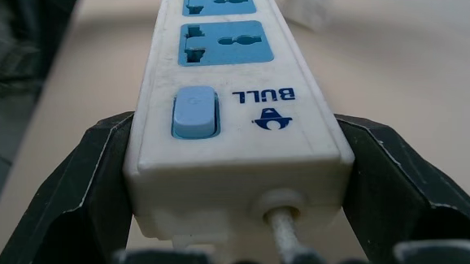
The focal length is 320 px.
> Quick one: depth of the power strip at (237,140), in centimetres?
7.4 cm
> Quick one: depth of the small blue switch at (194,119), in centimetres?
7.5 cm
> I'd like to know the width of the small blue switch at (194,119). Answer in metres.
0.010 m
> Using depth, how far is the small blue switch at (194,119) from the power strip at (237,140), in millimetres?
11 mm
